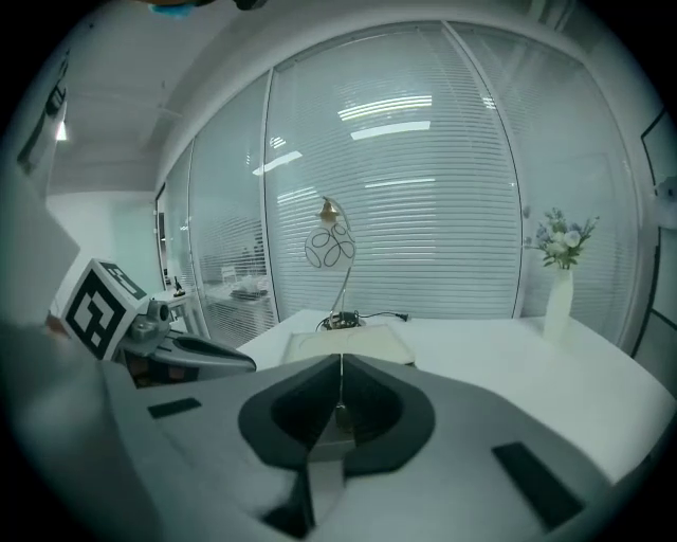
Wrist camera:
Query: What's the z-distance of pixel x=364, y=157 from the camera?
Result: 541 mm
Query: As seen in the photo, which lies farther from the camera: the box at x=349, y=341 or pixel x=239, y=323?
Result: pixel x=239, y=323
Query: Which is the closer of the two, pixel x=250, y=308 or pixel x=302, y=168?
Result: pixel x=302, y=168
Query: From where this photo was taken, how far away is pixel x=435, y=232?
Result: 498 mm
Query: Compare pixel x=442, y=321 with pixel x=289, y=182: which one is closer to the camera?
Result: pixel x=442, y=321
Query: Estimate how far the box at x=349, y=341 lies from pixel x=442, y=321 in the physical scene.
Result: 394 mm
